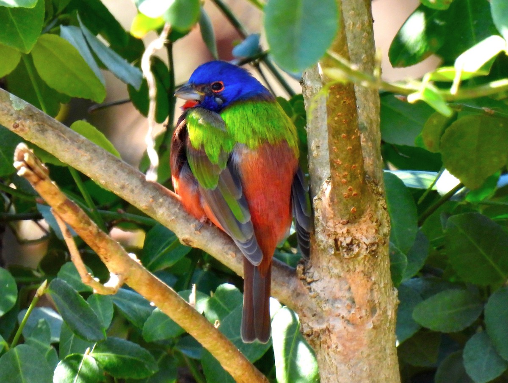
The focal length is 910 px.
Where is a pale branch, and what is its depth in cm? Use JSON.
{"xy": [152, 99], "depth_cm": 32.5}
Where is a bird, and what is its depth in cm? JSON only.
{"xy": [241, 174], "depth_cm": 40.5}
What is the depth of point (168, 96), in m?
0.482
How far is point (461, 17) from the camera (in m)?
0.383
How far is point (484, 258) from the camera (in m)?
0.378
